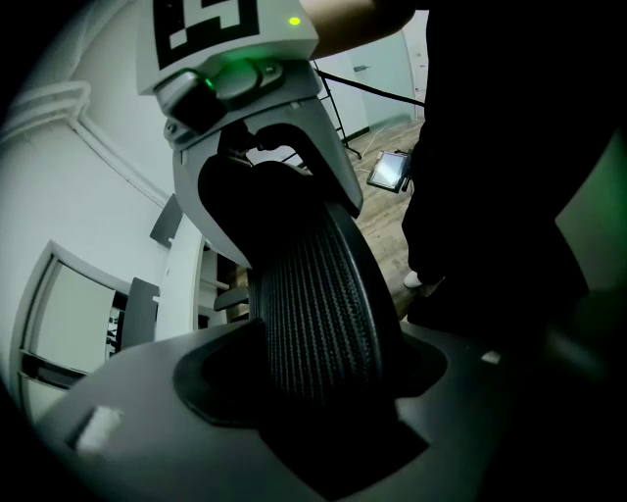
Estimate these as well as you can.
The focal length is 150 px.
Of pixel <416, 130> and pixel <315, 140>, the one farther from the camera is pixel <416, 130>.
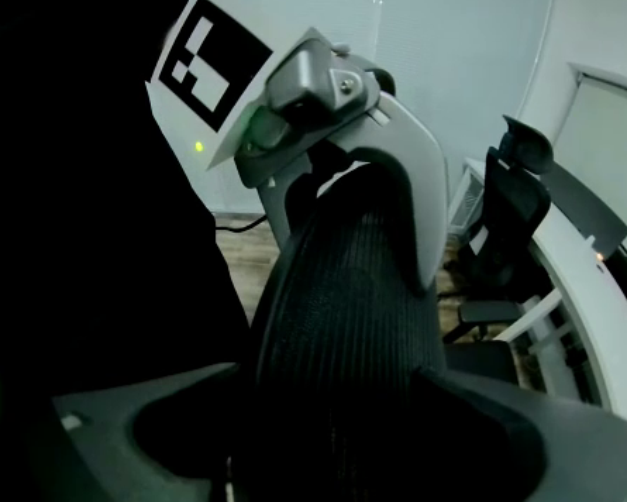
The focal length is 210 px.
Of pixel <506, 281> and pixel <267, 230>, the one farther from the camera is pixel <267, 230>.
